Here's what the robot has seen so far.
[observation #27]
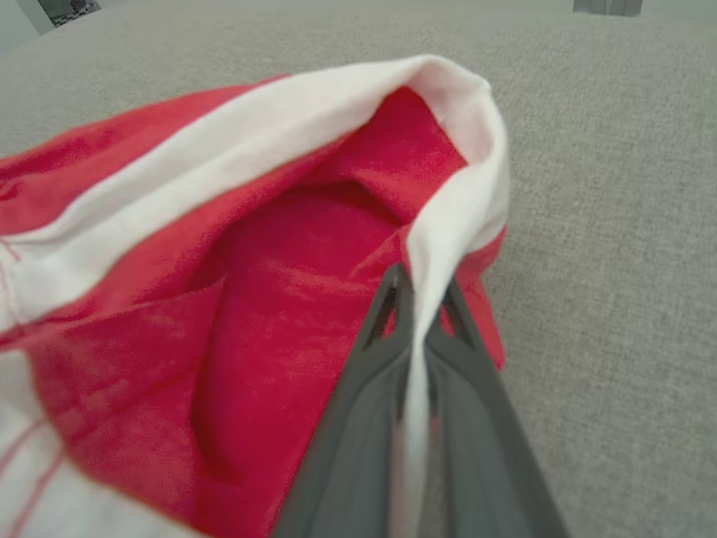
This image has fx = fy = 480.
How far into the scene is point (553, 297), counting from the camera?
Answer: Point (553, 297) appears at a camera distance of 5.7 in.
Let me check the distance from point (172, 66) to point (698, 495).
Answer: The distance of point (172, 66) from point (698, 495) is about 13.4 in.
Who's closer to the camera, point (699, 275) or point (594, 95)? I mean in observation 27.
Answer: The nearer to the camera, of point (699, 275) and point (594, 95), is point (699, 275).
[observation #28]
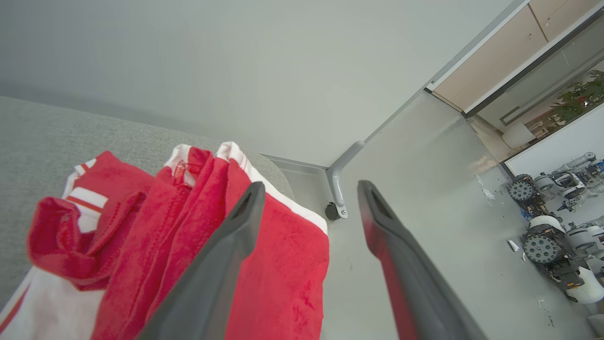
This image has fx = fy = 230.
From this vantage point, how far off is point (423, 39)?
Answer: The photo places point (423, 39) at a depth of 20.1 in.
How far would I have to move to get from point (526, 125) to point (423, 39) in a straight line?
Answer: The segment joining point (526, 125) and point (423, 39) has a length of 162.5 in.
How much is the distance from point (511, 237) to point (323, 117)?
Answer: Point (323, 117) lies at a distance from point (511, 237) of about 83.1 in.
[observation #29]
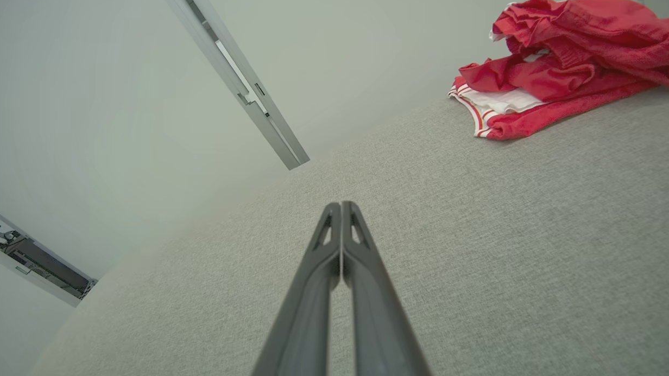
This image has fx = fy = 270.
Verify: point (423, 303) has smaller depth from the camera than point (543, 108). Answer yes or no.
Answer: yes
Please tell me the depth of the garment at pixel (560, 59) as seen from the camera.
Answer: The scene depth at the garment at pixel (560, 59) is 9.8 in.
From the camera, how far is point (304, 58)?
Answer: From the lens, point (304, 58) is about 26.5 in away.
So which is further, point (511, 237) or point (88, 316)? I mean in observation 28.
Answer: From the camera's viewpoint, the farther of point (511, 237) and point (88, 316) is point (511, 237).
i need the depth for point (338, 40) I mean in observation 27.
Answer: Point (338, 40) lies at roughly 11.5 in from the camera.
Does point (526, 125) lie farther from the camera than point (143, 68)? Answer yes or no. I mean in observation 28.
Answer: yes
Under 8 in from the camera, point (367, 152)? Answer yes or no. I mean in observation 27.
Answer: yes
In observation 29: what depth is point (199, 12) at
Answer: From the lens, point (199, 12) is about 24.3 in away.
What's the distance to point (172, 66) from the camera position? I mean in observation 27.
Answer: The range from the camera to point (172, 66) is 12.4 in.
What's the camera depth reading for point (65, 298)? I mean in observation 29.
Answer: The camera is separated from point (65, 298) by 32.4 in.
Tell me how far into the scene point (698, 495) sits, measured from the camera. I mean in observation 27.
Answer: Point (698, 495) appears at a camera distance of 4.2 in.
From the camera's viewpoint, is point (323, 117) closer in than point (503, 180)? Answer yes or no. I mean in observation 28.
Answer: yes
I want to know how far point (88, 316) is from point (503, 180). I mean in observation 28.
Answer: The real-world distance between point (88, 316) and point (503, 180) is approximately 135.4 in.
